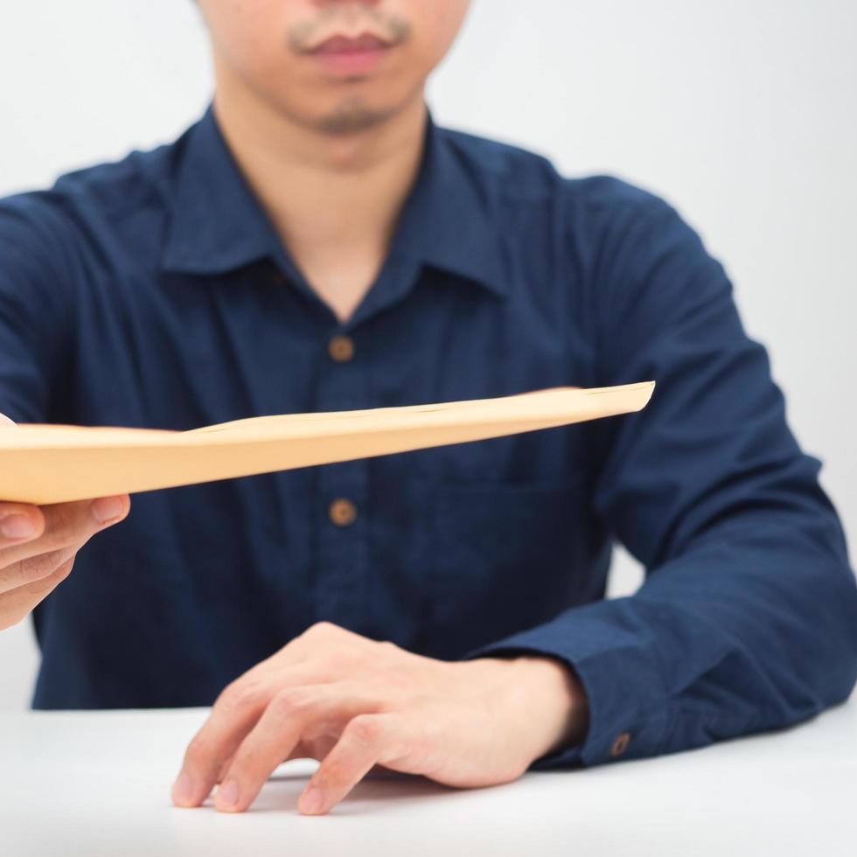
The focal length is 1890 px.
Question: Which one is farther, camera-wise: the shirt cuff near (x=602, y=684) or the shirt collar near (x=251, y=234)?
Answer: the shirt collar

Question: Which one is farther, camera-wise: the navy blue shirt near (x=429, y=518) or the brown envelope near (x=180, y=456)?
Answer: the navy blue shirt

Question: distance the navy blue shirt near (x=429, y=518) and the brown envelope near (x=180, y=456)
Report lengths in metres.
Answer: 0.509 m

